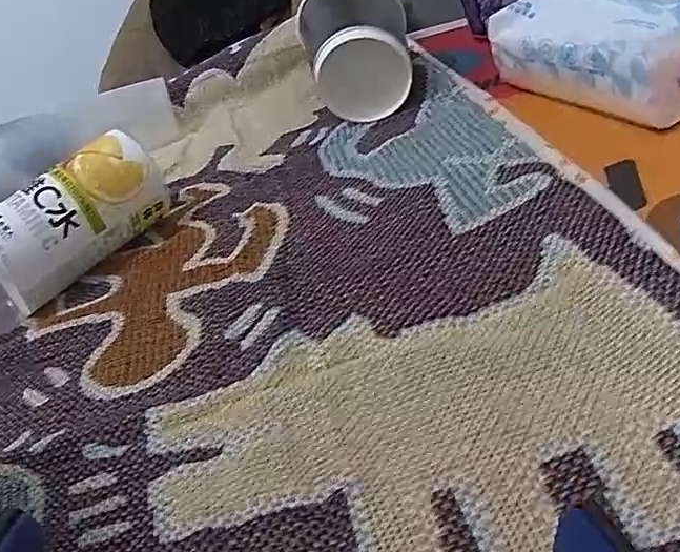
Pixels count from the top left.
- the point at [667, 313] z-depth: 18.6 cm
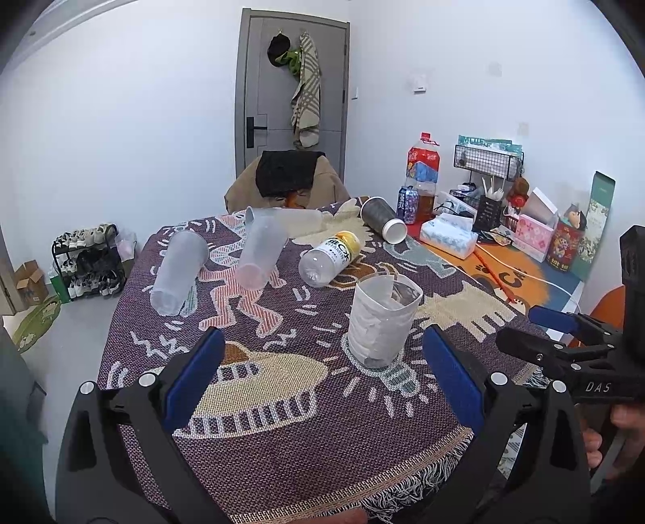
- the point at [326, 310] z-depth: 36.9 cm
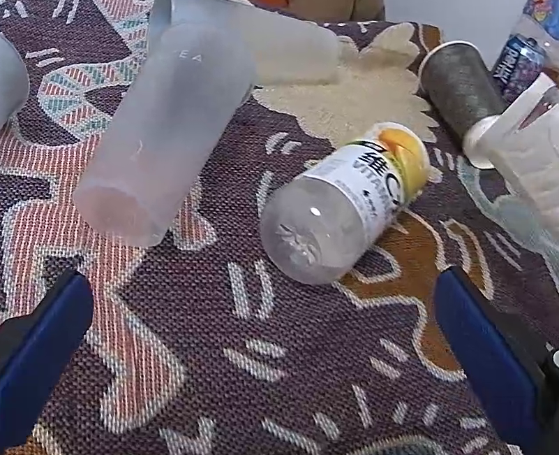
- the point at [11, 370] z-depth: 7.0 cm
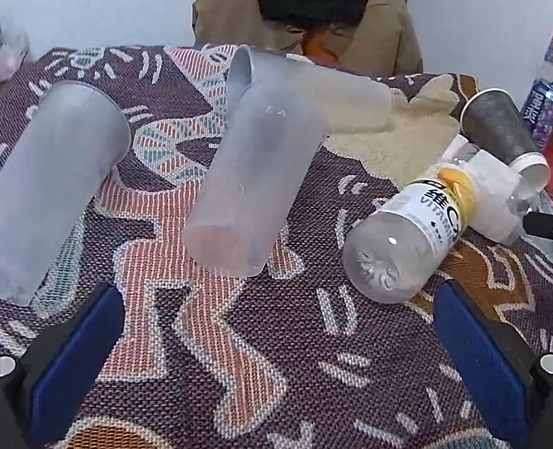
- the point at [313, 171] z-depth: 36.9 cm
